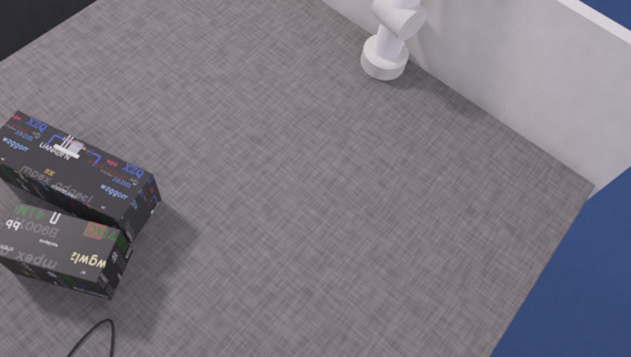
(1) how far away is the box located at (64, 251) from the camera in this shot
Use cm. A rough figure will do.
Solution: Approximately 59 cm.
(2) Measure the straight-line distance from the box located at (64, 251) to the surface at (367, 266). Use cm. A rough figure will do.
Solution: My estimate is 36 cm.
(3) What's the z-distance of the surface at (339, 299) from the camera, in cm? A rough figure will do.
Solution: 67 cm, roughly.
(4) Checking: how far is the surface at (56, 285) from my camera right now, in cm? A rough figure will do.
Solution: About 64 cm.
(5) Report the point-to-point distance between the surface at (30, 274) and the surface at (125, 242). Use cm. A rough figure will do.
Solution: About 12 cm, straight-line.
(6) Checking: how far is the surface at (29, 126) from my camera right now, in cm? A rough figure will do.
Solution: I'd say 66 cm.
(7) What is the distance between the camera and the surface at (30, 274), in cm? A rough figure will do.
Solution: Roughly 63 cm from the viewpoint.
